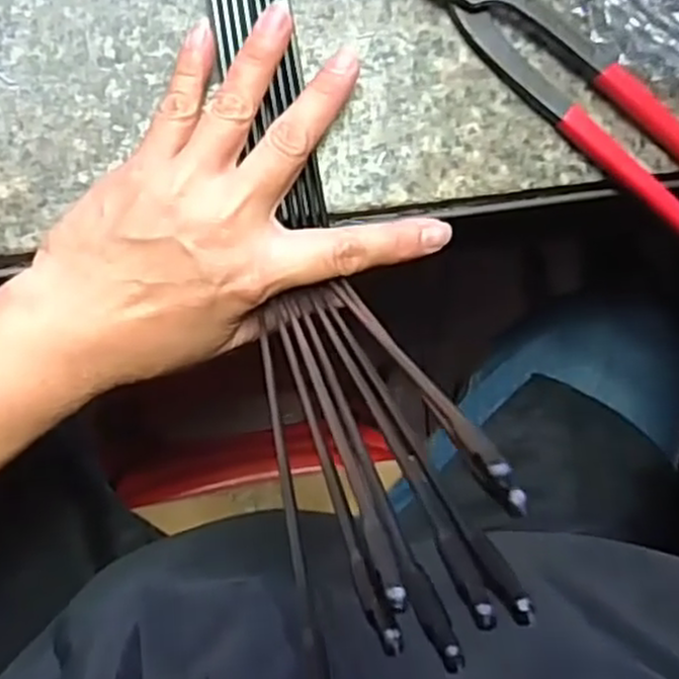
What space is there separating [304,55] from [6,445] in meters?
0.193

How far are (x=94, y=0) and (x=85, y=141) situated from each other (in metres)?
0.060

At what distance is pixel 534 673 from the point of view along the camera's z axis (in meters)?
0.267

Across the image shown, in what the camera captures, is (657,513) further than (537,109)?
Yes

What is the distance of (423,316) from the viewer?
3.981 ft

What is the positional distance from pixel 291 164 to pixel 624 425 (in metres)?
0.343

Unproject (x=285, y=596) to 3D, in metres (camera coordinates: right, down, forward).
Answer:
(-0.023, 0.104, 0.330)

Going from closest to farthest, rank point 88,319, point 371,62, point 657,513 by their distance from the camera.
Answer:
point 88,319 → point 371,62 → point 657,513

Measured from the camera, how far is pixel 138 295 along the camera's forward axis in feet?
0.904

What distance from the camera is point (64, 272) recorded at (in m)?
0.274

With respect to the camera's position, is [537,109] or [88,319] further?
[537,109]

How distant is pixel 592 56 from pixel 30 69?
0.237m

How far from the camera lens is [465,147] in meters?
0.322

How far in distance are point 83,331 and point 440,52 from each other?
0.190m

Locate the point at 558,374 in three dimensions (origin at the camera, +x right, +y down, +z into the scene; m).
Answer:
(0.153, 0.020, 0.549)

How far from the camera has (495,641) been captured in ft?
0.934

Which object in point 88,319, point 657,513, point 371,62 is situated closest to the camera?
point 88,319

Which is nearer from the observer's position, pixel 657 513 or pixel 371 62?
pixel 371 62

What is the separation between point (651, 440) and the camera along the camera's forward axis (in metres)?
0.532

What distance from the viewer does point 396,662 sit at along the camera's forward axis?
0.931ft

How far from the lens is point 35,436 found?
10.89 inches

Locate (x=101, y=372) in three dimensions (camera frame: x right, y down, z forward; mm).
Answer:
(-89, 10, 282)

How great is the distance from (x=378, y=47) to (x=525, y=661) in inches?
9.48
